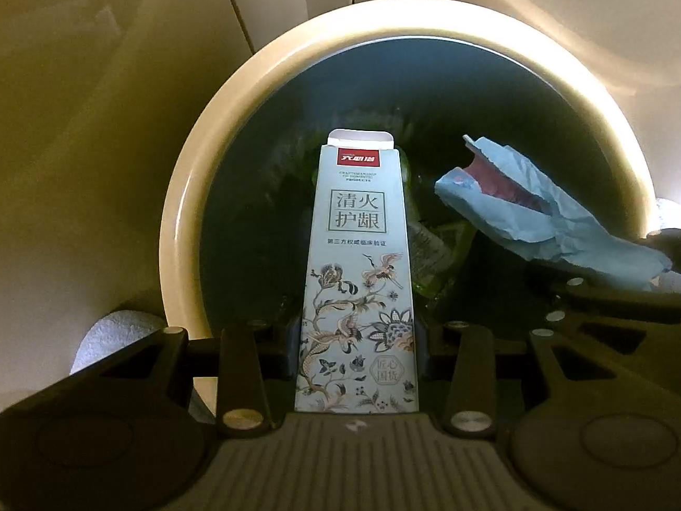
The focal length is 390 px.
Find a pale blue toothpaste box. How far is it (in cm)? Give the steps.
Pixel: (357, 261)
Edges: (306, 271), (410, 271)
Apparent size = 410 - 306 = 104 px
True size ≈ 3.6 cm
Depth = focal length × true size / apparent size = 390 × 3.6 / 104 = 13.5 cm
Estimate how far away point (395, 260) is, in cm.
13.8
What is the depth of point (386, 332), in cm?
11.9
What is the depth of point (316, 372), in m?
0.109
